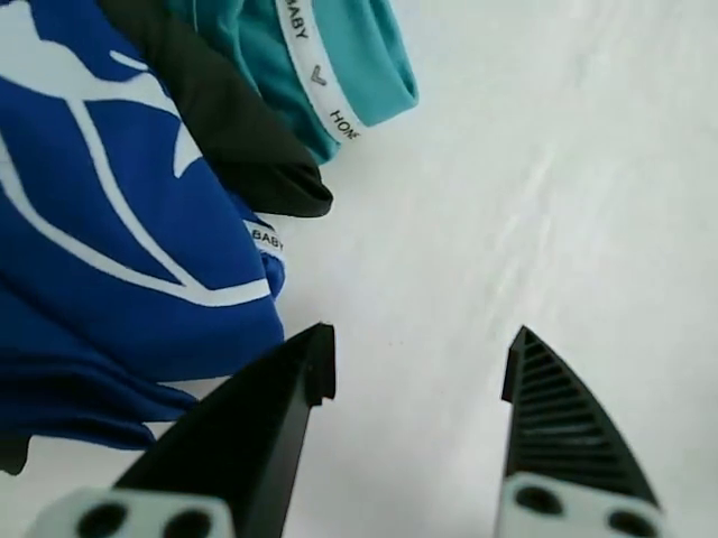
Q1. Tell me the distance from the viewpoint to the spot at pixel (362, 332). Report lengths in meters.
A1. 0.188 meters.

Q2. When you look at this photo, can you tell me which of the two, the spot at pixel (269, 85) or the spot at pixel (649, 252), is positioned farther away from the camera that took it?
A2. The spot at pixel (649, 252).

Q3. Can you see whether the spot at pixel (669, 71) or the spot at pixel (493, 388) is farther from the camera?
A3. The spot at pixel (493, 388).

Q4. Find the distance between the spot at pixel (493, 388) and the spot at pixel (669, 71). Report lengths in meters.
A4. 0.121 meters.

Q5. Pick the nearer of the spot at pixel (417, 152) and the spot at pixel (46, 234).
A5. The spot at pixel (46, 234).

